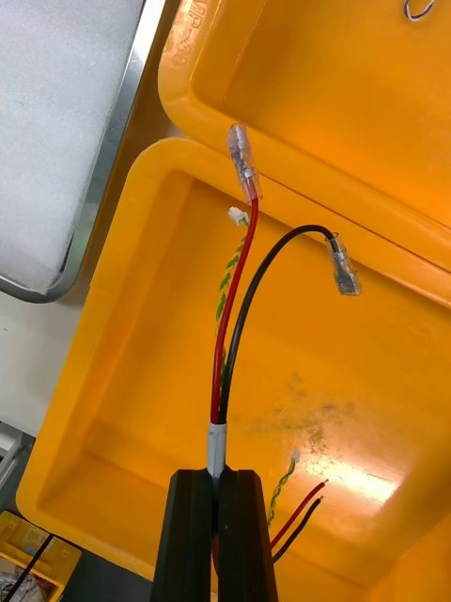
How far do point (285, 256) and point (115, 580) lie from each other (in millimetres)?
2103

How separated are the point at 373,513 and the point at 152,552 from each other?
0.612 ft

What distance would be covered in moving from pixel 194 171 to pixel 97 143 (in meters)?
0.094

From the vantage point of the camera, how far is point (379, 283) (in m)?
0.245

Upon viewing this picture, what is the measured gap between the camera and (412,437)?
0.282 metres

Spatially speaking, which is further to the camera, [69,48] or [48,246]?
[48,246]

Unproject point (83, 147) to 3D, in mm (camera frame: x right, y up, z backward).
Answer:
(-85, 97, -234)

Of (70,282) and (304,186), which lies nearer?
(304,186)

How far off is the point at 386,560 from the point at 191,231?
0.337 meters

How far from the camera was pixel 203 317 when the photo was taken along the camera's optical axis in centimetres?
27.3

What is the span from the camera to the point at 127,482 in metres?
0.332

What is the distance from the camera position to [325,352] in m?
0.267

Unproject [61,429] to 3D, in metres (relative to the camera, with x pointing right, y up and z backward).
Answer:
(-0.104, -0.086, -0.247)

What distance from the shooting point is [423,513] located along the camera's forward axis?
306 millimetres

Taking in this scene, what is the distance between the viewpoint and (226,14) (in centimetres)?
15.7

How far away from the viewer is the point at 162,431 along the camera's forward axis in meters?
0.316

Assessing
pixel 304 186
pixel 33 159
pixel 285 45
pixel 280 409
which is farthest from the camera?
pixel 280 409
